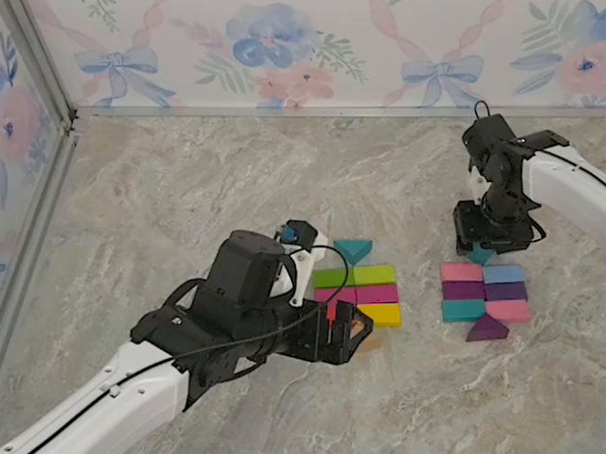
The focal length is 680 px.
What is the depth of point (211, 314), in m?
0.641
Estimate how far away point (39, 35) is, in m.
1.124
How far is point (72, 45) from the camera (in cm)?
115.9
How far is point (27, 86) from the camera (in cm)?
116.5
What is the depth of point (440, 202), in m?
1.112
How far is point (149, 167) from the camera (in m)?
1.157
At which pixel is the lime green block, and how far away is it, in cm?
(367, 275), 101.1 cm
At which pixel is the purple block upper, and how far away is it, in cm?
(454, 289), 99.8 cm
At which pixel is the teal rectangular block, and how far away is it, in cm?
(453, 310), 98.7 cm
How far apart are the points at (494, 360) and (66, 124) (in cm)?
86.1
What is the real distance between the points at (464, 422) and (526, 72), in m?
0.623
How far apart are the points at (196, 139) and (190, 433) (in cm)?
51.8
